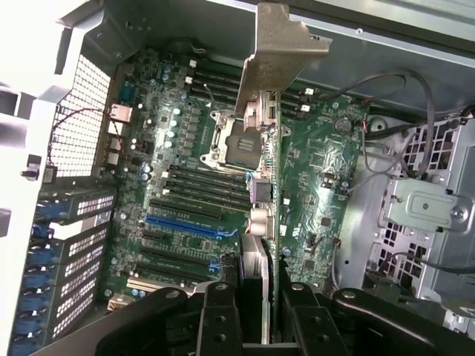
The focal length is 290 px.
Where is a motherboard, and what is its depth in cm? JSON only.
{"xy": [183, 159], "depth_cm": 36.1}
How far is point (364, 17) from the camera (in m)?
0.215
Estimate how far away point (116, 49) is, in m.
0.281
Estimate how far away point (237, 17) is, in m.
0.235
